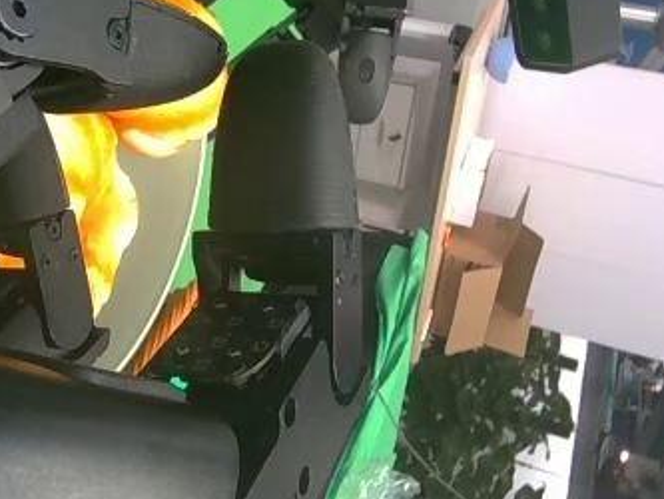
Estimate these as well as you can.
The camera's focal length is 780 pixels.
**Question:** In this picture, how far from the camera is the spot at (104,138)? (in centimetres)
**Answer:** 30.7 cm.

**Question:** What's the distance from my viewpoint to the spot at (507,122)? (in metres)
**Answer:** 2.442 m.

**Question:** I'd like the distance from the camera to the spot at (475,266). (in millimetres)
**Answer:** 2395 mm.

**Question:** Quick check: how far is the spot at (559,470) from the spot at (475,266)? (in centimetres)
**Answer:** 292.9 cm.

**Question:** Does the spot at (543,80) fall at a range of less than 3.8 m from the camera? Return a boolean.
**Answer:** True

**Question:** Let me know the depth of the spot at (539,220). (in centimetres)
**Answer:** 261.3 cm.

